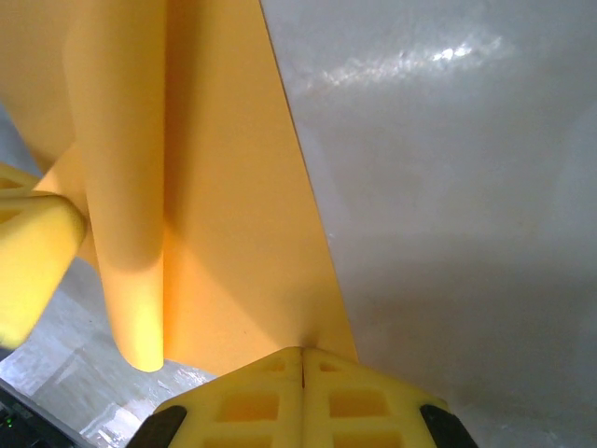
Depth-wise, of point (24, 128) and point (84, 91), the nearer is point (84, 91).
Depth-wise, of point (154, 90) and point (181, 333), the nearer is point (154, 90).
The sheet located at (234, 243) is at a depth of 3.4 inches.
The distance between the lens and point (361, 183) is 2.5 inches.
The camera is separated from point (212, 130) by 2.9 inches.
